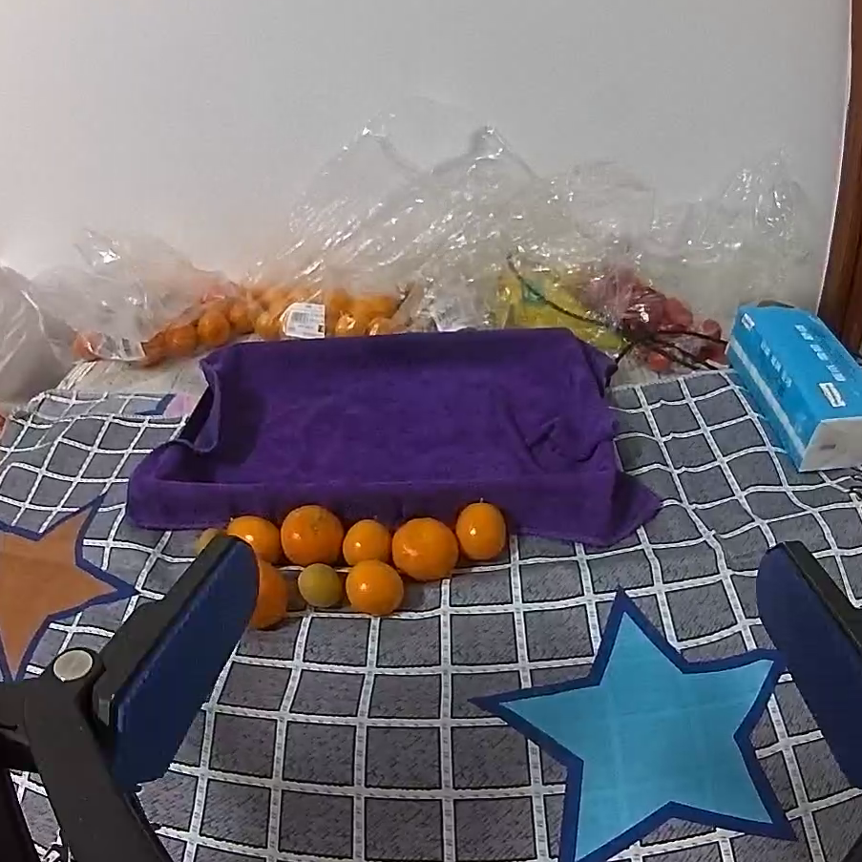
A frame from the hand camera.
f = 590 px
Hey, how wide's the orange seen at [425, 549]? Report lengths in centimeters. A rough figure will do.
4

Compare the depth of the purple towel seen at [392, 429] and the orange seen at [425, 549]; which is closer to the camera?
orange

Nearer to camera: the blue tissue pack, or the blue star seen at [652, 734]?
blue star

